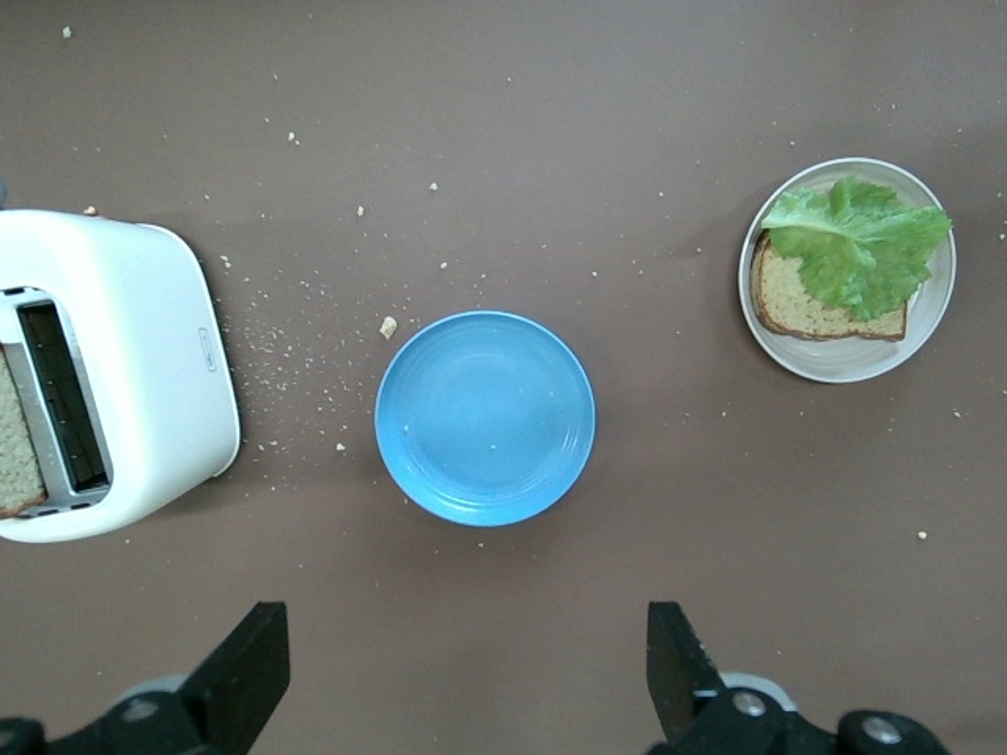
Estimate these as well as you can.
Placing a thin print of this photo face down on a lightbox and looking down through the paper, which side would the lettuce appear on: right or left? Left
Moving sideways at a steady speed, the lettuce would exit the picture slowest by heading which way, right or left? Left
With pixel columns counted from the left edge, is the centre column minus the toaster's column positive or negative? Positive
